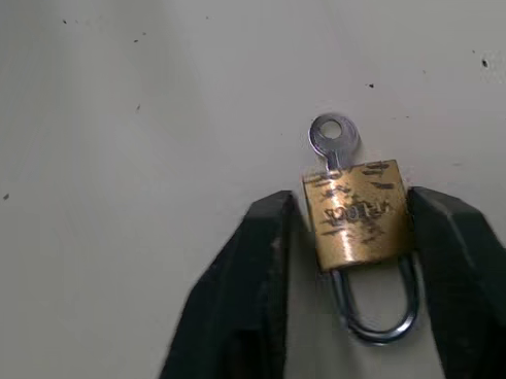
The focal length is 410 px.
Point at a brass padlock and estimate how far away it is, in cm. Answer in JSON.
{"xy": [358, 202], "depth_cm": 9.6}
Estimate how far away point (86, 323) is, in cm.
9.4
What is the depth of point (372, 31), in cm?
12.4
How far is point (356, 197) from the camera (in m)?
0.097
